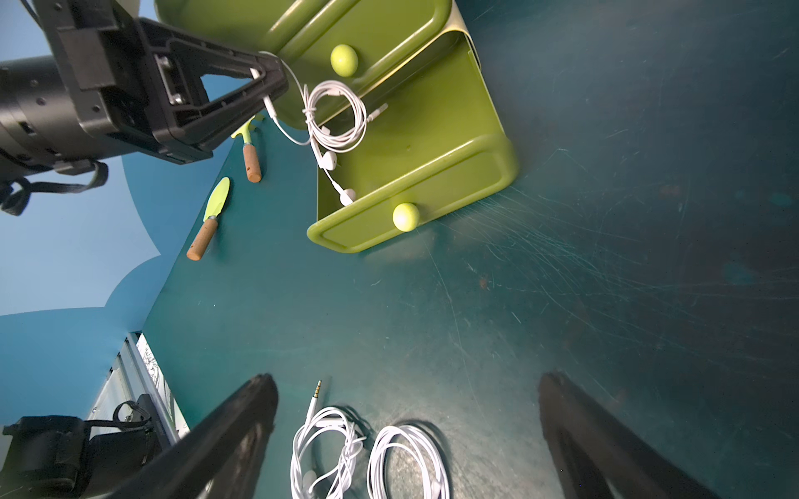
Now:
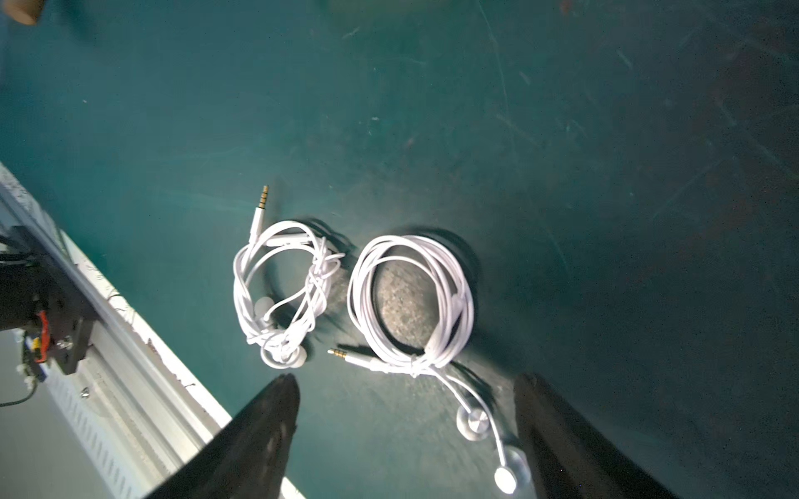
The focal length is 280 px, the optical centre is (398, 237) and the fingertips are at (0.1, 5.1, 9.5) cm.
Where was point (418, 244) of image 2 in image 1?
[410, 434]
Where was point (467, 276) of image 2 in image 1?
[443, 461]
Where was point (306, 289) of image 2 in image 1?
[338, 467]
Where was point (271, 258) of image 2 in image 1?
[317, 437]
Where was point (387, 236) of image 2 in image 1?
[391, 426]
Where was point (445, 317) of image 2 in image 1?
[427, 497]
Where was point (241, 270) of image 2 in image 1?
[297, 447]
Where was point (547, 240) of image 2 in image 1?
[489, 434]
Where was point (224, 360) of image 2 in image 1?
out of view
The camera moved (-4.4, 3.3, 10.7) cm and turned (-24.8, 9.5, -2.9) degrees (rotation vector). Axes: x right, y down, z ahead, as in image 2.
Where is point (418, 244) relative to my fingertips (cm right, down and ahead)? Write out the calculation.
Match in image 1: (410, 434)
Lens distortion: small
Corrected for the turn = (410, 434) rotated by (24.8, -9.5, 2.9) degrees = (359, 288)
Parallax in x = 359 - 418 = -59 px
Pixels from centre = 359 - 398 = -39 px
Depth = (focal length × move right - pixels from centre × move ahead) / parallax = (280 × (-4.4) - (-39) × 10.7) / (-59) = (-1232 - (-417.3)) / (-59) = -814.7 / (-59) = 13.8 cm
Right of the camera = (x - centre x) × depth / focal length = (418 - 398) × 13.8 / 280 = 1.0 cm
Down from the camera = (y - centre y) × depth / focal length = (244 - 237) × 13.8 / 280 = 0.3 cm
From the fingertips = (right, down, depth) - fingertips = (1.0, 0.3, 13.8) - (0.1, 5.1, 9.5) = (0.9, -4.8, 4.3) cm
Would closing now pinch that exact spot? no
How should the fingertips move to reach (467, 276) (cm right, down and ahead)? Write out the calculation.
Match in image 1: (443, 461)
Lens distortion: small
Corrected for the turn = (443, 461) rotated by (24.8, -9.5, 2.9) degrees = (385, 305)
Parallax in x = 385 - 467 = -82 px
Pixels from centre = 385 - 398 = -13 px
Depth = (focal length × move right - pixels from centre × move ahead) / parallax = (280 × (-4.4) - (-13) × 10.7) / (-82) = (-1232 - (-139.1)) / (-82) = -1092.9 / (-82) = 13.3 cm
Right of the camera ≈ 3.3 cm
Down from the camera ≈ 1.7 cm
From the fingertips = (right, down, depth) - fingertips = (3.3, 1.7, 13.3) - (0.1, 5.1, 9.5) = (3.2, -3.4, 3.8) cm
Would closing now pinch that exact spot? no
